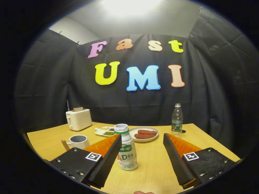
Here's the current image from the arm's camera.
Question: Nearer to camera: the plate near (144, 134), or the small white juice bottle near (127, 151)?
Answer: The small white juice bottle

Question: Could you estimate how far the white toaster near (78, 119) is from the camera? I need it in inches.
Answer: 21.2 inches

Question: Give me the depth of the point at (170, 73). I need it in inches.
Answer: 29.8 inches

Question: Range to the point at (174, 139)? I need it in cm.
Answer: 10.5 centimeters

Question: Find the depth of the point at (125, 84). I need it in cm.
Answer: 83.5 centimeters

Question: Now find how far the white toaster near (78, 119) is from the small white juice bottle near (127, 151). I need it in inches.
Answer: 20.1 inches

